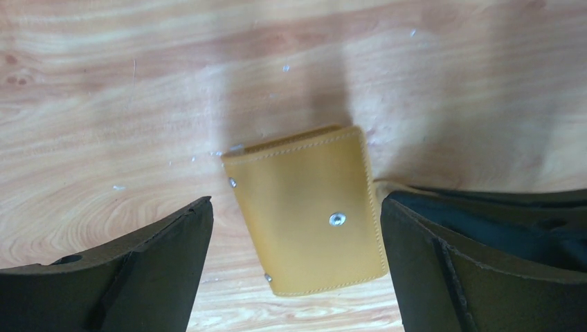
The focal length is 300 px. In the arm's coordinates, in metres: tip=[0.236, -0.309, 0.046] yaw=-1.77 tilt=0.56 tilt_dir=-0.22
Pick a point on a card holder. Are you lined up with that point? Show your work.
Card holder: pixel (300, 176)
Going straight down, the gripper lands at: (295, 188)
Offset right in the picture: about 0.003 m
Offset up in the picture: about 0.007 m
Picture right, in the arm's axes = (cos(yaw), sin(yaw)) = (cos(-1.77), sin(-1.77)) = (-0.198, -0.980)
Picture up, in the arm's axes = (-sin(yaw), cos(yaw)) = (0.980, -0.198)
Move = offset right * picture right + offset up * picture up = 0.003 * (-0.198, -0.980) + 0.007 * (0.980, -0.198) = (0.006, -0.004) m
Goal = tip + move = (0.236, -0.309) + (0.006, -0.004) = (0.242, -0.313) m
Length of the move = sqrt(0.006^2 + (-0.004)^2) = 0.007 m
Lined up (within 0.02 m)? 0.007 < 0.02, so yes
